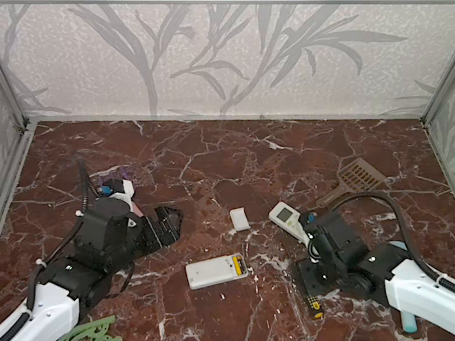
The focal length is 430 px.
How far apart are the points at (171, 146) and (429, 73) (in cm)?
74.0
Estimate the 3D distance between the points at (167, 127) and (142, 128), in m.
0.072
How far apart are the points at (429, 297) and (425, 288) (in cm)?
1.2
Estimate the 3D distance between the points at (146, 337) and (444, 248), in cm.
69.9
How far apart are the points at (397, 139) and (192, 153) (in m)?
0.581
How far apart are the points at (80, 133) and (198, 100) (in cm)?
35.0
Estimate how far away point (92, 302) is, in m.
0.596
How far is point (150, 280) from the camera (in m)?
0.938
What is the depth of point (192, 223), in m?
1.029
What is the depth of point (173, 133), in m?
1.216
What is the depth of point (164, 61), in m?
1.148
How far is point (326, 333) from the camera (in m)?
0.865
